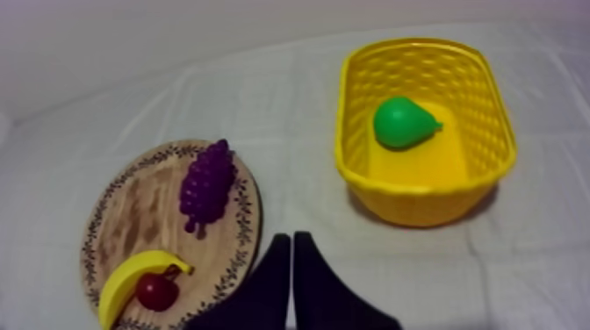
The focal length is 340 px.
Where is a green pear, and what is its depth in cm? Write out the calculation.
Location: (405, 121)
Edges: (387, 148), (418, 105)
Apparent size = √((418 − 387)² + (148 − 105)²) = 53 px
Actual size ≈ 6.8 cm
Distance from the camera = focal length × actual size / apparent size = 340 × 6.8 / 53 = 43.6 cm
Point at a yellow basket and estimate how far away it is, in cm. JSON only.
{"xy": [422, 201], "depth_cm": 29.9}
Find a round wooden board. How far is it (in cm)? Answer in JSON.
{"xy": [132, 211], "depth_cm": 47.0}
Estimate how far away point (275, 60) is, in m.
0.599
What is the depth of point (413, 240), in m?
0.365
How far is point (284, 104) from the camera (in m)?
0.529
